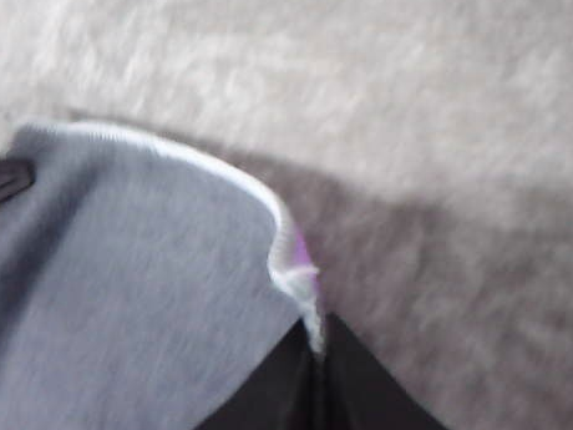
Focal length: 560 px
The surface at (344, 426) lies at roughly 8.8cm from the camera.
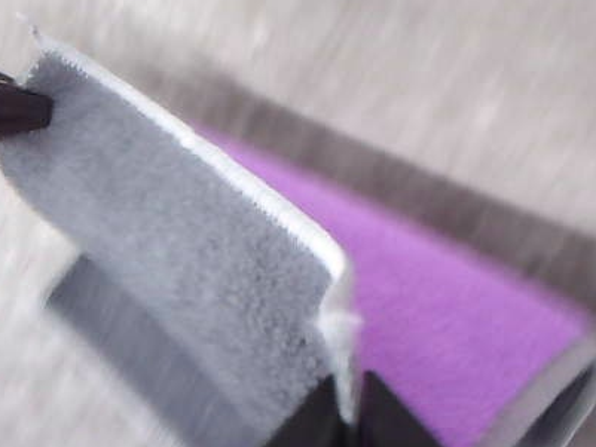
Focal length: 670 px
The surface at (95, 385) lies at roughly 28.9cm from the camera.
